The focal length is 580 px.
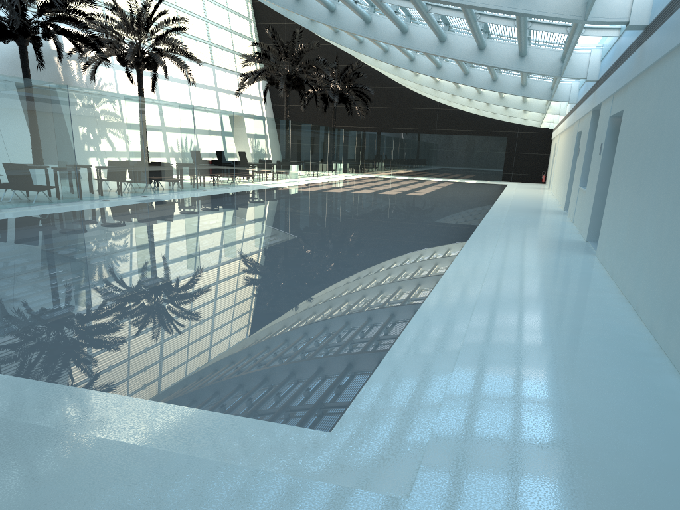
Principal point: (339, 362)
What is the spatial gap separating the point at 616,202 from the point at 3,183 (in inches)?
468

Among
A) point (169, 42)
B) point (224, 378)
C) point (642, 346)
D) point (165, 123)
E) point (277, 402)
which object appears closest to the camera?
point (277, 402)

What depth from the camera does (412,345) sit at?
4.86 meters

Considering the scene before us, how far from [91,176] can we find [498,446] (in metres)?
14.6

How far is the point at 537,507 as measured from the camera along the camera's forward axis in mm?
2621

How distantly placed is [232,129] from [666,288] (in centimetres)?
1938

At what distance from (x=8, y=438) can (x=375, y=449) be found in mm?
1921

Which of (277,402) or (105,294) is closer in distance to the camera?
(277,402)

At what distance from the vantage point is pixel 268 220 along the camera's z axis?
12.7 metres

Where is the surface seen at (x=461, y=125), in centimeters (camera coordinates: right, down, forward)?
(779, -1520, 3703)

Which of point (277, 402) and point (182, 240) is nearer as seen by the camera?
point (277, 402)

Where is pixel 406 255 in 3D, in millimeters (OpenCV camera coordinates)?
(1042, -1684, 9132)

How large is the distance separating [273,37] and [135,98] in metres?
13.9

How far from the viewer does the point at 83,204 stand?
14.1 m

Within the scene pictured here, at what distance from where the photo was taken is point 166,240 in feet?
31.4

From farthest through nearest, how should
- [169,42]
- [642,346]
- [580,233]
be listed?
1. [169,42]
2. [580,233]
3. [642,346]

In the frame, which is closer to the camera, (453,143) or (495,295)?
(495,295)

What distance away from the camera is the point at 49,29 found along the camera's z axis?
1650 cm

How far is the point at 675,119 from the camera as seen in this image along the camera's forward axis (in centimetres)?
563

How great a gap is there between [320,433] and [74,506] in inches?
52.3

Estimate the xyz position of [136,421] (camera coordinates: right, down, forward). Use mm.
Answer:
(-1169, 337, 3325)

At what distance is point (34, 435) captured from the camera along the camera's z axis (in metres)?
3.05

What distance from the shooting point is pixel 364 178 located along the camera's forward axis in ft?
110
